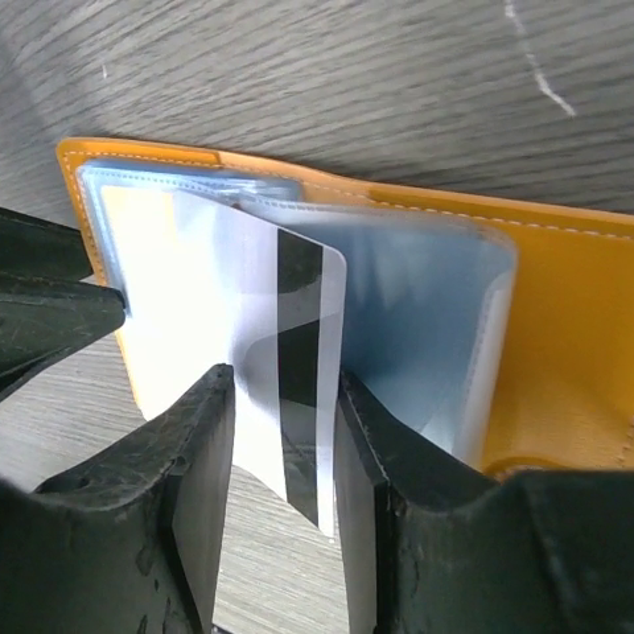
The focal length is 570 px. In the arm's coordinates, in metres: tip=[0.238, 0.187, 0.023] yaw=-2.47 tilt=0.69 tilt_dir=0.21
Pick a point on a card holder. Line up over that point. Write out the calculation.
Card holder: at (613, 276)
Where the gripper would land: (280, 383)
Error right in the image ≈ 0.064 m
Error up in the image ≈ 0.049 m
Image right, in the arm's axes = (cos(yaw), sin(yaw)) = (cos(-2.47), sin(-2.47)) = (-0.783, -0.622)
Image up, in the arm's axes = (-sin(yaw), cos(yaw)) = (0.622, -0.783)
Move = error right * image right + error up * image up = 0.064 * (-0.783, -0.622) + 0.049 * (0.622, -0.783) = (-0.020, -0.078) m
Target = tip + move = (0.238, 0.187) + (-0.020, -0.078) = (0.218, 0.109) m
Distance to move = sqrt((-0.020)^2 + (-0.078)^2) = 0.081 m
Already lined up (within 0.02 m)? 0.081 >= 0.02, so no
